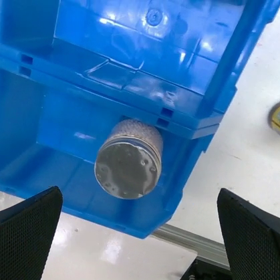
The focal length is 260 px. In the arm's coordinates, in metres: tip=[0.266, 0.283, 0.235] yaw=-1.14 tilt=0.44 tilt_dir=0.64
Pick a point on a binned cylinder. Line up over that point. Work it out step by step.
Binned cylinder: pixel (127, 163)
Going straight down, the gripper lands at: (155, 128)
Error right in the picture: about -0.020 m
Error up in the picture: about -0.017 m
Picture right, in the arm's axes = (cos(yaw), sin(yaw)) = (cos(-1.14), sin(-1.14)) = (0.418, -0.909)
Picture up, in the arm's axes = (-sin(yaw), cos(yaw)) = (0.909, 0.418)
Move = error right * picture right + error up * picture up = -0.020 * (0.418, -0.909) + (-0.017) * (0.909, 0.418) = (-0.024, 0.011) m
New position = tip + move = (0.266, 0.283) + (-0.024, 0.011) = (0.242, 0.294) m
Distance to move = sqrt((-0.024)^2 + 0.011^2) = 0.026 m
Lined up already (within 0.02 m)? 0.026 >= 0.02, so no
